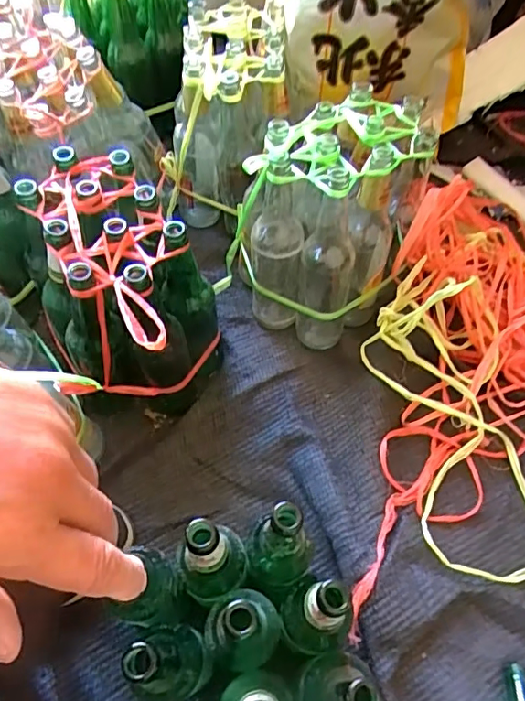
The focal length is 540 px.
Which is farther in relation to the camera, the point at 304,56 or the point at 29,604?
the point at 304,56

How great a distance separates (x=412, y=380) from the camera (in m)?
0.74

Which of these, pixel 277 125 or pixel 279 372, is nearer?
pixel 277 125

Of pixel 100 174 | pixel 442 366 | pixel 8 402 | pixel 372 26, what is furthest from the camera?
pixel 372 26

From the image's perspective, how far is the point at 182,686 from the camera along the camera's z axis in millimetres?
445

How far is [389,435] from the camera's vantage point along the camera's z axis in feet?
2.26

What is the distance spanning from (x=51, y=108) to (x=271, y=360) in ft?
1.40

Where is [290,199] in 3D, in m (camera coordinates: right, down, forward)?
(0.035, -0.186, 0.672)

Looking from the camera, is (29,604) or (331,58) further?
(331,58)

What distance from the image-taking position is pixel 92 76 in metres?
0.69

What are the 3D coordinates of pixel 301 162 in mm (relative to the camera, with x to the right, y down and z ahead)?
(46, -220, 639)

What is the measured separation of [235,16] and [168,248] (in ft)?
1.43

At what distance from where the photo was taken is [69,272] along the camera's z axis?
0.55 meters

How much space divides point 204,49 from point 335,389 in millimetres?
483

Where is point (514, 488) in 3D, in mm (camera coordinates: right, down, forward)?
(329, 180, 681)

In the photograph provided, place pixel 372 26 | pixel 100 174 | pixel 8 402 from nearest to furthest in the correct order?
pixel 8 402 < pixel 100 174 < pixel 372 26

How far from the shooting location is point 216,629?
0.47 metres

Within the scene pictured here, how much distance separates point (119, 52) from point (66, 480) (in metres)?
0.87

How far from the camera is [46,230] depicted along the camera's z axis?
57.4cm

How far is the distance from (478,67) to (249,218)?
26.49 inches

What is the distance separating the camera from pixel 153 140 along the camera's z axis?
33.97 inches

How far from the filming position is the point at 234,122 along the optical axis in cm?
79.5

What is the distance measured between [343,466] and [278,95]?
1.636 ft
